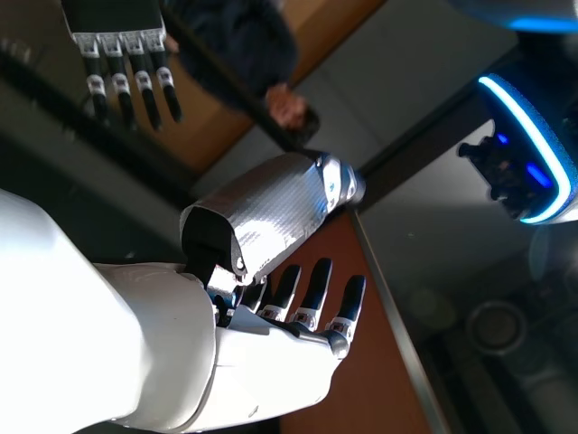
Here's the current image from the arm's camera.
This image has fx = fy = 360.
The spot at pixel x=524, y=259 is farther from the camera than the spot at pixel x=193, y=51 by 1.9 m.
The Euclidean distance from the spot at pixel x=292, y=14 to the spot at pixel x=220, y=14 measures 0.6 m.
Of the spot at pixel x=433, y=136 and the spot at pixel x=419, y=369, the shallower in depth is the spot at pixel x=419, y=369.
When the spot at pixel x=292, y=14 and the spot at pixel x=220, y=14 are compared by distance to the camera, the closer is the spot at pixel x=220, y=14.
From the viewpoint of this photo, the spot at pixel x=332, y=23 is 1.9 m away.
